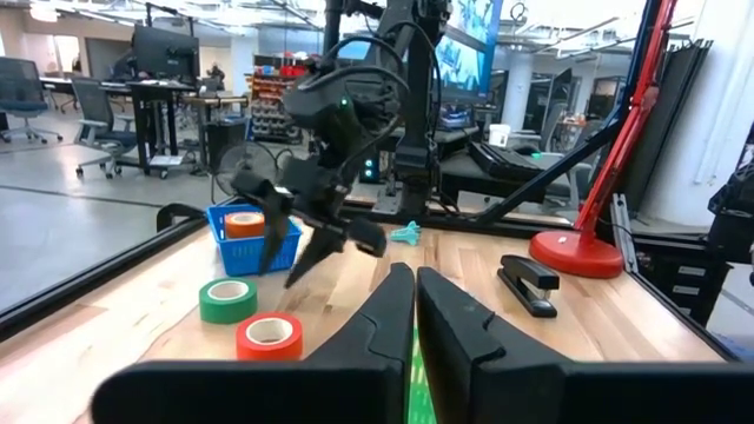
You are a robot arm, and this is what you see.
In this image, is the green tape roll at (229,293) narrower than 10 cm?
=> Yes
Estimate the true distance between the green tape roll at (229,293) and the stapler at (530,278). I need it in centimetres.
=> 35.7 cm
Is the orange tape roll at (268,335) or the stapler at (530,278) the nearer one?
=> Should be the orange tape roll.
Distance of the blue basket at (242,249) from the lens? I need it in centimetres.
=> The depth is 47.7 cm.
